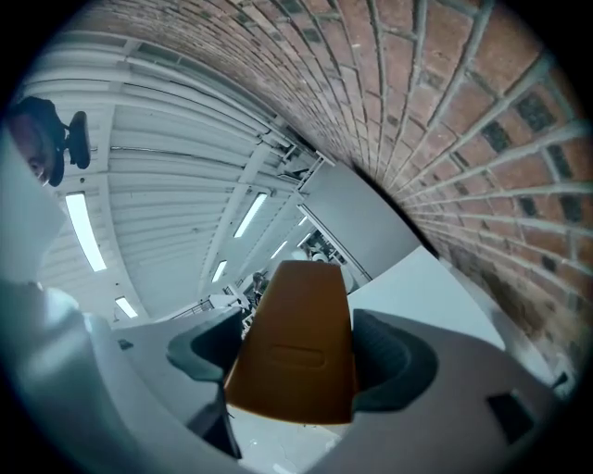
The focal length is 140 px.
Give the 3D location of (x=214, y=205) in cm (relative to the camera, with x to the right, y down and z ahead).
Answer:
(-153.2, -63.1, 235.4)

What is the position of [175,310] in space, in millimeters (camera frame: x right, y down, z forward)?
(-4303, 2520, 3729)

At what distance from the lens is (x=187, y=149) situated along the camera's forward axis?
50.81 inches

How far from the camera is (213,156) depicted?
64.24 inches

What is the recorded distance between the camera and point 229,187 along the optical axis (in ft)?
7.477

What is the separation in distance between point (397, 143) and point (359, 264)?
0.962 meters

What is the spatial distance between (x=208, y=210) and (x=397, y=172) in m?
2.777

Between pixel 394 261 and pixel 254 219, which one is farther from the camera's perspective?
pixel 254 219

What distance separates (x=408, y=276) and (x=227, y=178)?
101.40 inches

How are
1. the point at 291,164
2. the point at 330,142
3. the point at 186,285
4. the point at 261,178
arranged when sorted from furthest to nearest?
the point at 186,285, the point at 261,178, the point at 291,164, the point at 330,142

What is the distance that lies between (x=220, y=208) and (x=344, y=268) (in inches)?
96.74

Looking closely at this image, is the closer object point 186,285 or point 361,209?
point 361,209

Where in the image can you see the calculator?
[294, 343]

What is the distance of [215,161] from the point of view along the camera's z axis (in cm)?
170.9

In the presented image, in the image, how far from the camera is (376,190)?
1.183 metres

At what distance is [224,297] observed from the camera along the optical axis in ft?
15.902

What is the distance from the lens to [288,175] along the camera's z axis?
2.636 meters

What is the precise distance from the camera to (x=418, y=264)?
0.456 metres
